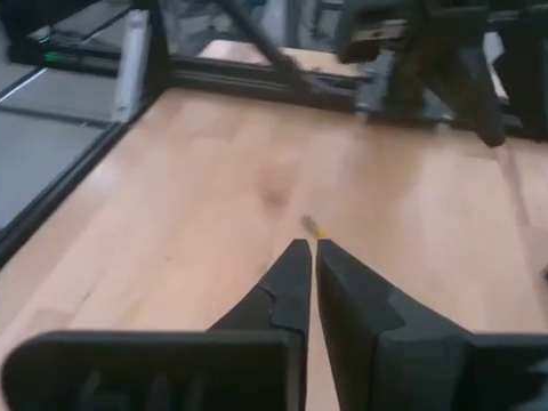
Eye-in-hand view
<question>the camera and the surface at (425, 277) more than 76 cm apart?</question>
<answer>No</answer>
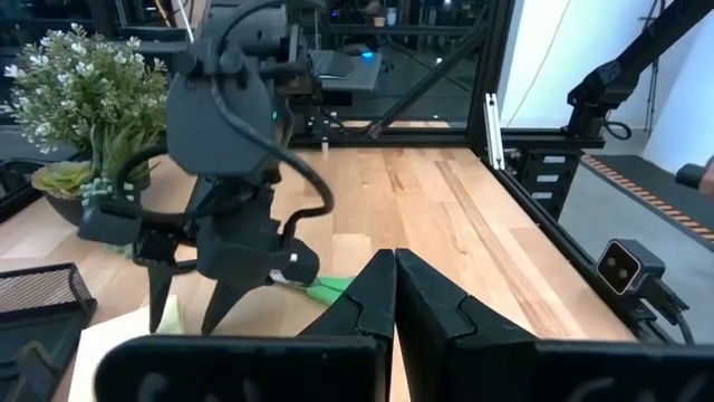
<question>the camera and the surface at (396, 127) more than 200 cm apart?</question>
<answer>No</answer>
